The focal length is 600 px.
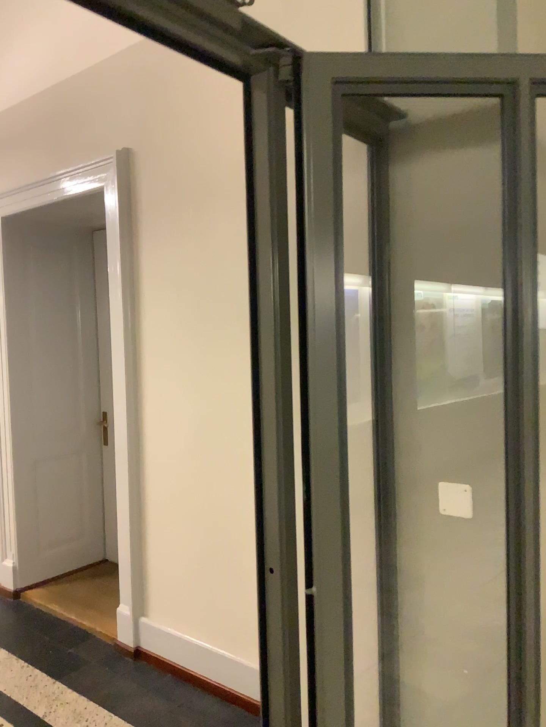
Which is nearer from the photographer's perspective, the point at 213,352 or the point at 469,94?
the point at 469,94

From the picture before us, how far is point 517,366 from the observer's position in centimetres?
112

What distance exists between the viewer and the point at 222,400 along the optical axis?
2664 millimetres

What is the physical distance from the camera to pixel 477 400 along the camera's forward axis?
148 centimetres

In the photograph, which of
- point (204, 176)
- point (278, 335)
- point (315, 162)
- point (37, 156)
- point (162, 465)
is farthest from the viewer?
point (37, 156)

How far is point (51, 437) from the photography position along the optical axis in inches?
156

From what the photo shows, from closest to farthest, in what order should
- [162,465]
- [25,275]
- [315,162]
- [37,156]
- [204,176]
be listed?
[315,162], [204,176], [162,465], [37,156], [25,275]

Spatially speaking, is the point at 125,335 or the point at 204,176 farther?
the point at 125,335

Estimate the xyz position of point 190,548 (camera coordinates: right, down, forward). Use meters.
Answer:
(-0.38, 0.90, 2.82)

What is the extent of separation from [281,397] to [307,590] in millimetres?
376

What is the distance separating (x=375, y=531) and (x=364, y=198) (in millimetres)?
639

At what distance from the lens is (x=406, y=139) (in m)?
1.17

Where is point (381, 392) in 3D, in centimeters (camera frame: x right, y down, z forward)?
(21, 7, 116)

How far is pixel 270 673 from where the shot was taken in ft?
4.15

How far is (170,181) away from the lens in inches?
111

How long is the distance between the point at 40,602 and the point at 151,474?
1.35m

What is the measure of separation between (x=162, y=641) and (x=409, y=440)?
228cm

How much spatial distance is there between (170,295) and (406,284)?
184 cm

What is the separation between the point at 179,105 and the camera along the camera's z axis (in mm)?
2740

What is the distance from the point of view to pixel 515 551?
115 centimetres

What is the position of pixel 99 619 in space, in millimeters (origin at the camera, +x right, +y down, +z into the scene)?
(-959, 1469, 3361)

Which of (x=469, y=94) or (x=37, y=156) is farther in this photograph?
(x=37, y=156)

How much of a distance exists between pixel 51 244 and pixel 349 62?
10.8 feet
